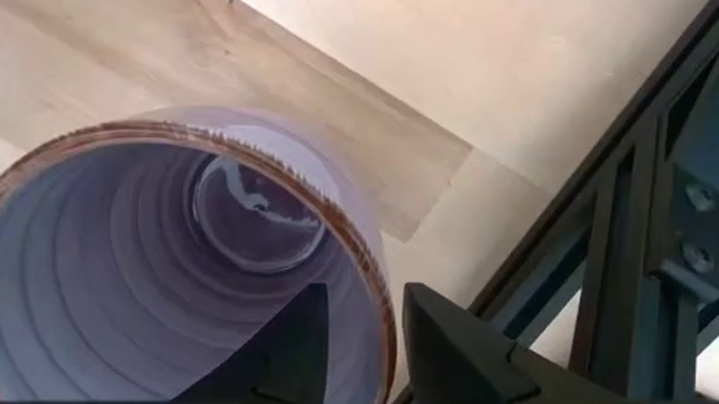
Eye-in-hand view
Operator: Where along the depth axis is the translucent purple mug located at 126,275, counting from the camera?
Robot: 13.4 cm
Operator: Pixel 599,289 and pixel 551,133: which one is nearer to the camera?
Robot: pixel 599,289
Operator: Please report the distance between the lens and pixel 636,123.
Robot: 16.8 cm
